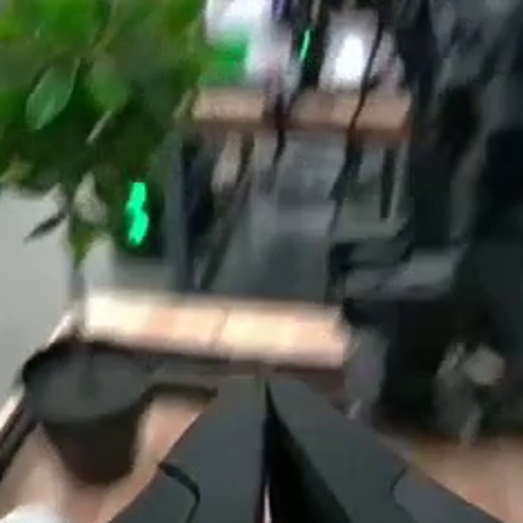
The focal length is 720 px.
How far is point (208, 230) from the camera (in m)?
2.721
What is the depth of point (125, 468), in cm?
65.3
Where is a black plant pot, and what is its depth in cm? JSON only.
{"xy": [83, 383], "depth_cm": 63.3}
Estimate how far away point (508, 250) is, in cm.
34.2
